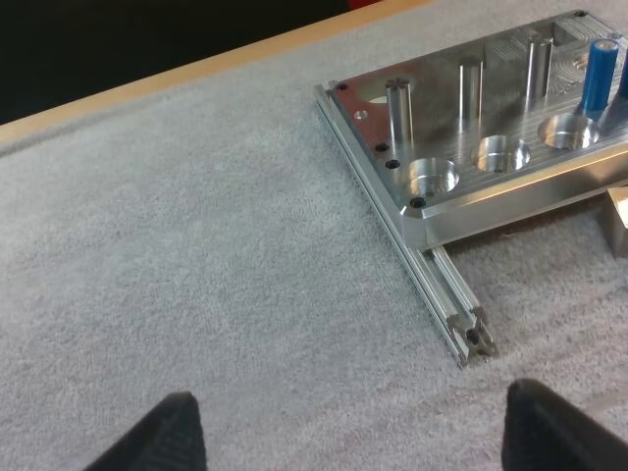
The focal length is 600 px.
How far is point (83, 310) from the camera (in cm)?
45.3
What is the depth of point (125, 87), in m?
0.69
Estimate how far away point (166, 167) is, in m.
0.57
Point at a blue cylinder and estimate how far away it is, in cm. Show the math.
Location: (602, 51)
Opposite edges: (591, 110), (606, 39)
Size in pixels = √((606 - 591)² + (110 - 39)²) = 73 px
True size ≈ 4.9 cm
Distance from the camera = focal length · true size / size in pixels = 600 · 4.9 / 73 = 40.3 cm
